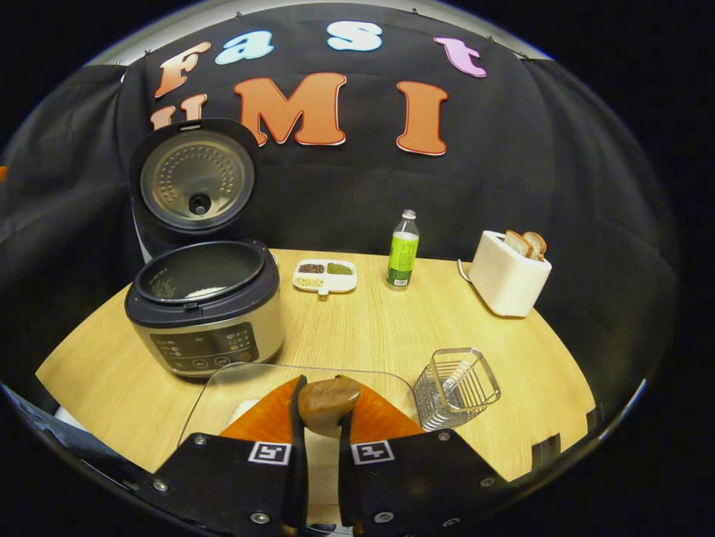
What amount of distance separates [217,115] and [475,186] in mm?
904

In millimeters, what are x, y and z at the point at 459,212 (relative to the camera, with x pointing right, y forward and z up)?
(349, 740, 210)

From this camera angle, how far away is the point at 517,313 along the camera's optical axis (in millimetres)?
460

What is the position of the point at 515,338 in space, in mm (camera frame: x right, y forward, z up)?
(335, 398, -157)

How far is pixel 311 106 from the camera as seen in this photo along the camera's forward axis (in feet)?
1.829

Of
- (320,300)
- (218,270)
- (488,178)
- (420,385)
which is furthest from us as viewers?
(488,178)

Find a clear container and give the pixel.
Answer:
[227,384]

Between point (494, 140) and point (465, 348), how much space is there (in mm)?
760

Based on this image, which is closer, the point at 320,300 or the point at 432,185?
the point at 320,300

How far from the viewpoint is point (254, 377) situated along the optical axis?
0.867 feet

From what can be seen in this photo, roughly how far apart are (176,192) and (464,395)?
1.922 feet

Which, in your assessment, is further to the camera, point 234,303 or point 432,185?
point 432,185

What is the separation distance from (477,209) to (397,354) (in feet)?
2.082

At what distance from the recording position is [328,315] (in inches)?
18.13

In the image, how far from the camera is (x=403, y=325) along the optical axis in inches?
17.54

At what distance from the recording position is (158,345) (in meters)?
0.197

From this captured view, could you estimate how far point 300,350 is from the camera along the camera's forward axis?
1.173 feet

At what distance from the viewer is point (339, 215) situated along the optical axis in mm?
750

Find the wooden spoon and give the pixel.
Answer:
(327,401)
